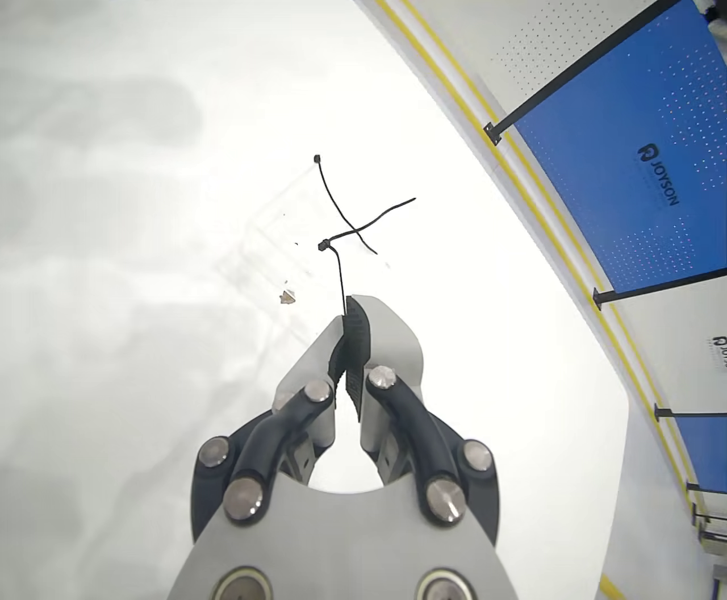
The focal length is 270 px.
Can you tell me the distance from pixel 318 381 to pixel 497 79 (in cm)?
211.2

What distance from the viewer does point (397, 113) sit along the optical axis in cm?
33.0

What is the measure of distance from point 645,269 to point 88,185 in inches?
104.77

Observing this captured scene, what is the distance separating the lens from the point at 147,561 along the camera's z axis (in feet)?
0.453

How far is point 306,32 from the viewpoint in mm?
287

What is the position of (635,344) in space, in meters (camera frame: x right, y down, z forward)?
(2.294, 0.382, 2.071)

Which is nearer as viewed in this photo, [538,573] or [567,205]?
[538,573]

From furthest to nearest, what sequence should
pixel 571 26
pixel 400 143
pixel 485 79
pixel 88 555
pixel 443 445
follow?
pixel 485 79 > pixel 571 26 > pixel 400 143 > pixel 88 555 > pixel 443 445

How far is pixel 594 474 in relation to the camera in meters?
0.364

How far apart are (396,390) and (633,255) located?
2.511 m

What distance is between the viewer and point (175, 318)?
0.564 ft

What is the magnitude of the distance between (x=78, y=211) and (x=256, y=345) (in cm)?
13.6

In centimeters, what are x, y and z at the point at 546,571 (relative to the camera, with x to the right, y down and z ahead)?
(21.5, 30.5, 27.5)

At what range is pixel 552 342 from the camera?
1.247 ft

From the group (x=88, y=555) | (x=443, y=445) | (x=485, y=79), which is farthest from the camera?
(x=485, y=79)

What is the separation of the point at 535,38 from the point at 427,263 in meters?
1.851

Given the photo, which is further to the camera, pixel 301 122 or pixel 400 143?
pixel 400 143

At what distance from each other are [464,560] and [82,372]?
0.641 feet

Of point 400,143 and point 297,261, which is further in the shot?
point 400,143

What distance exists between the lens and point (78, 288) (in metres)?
0.151

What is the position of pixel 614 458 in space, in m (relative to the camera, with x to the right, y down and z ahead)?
(0.417, 0.257, 0.403)

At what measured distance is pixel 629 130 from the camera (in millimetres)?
1304

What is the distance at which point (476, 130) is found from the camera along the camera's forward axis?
1637 millimetres
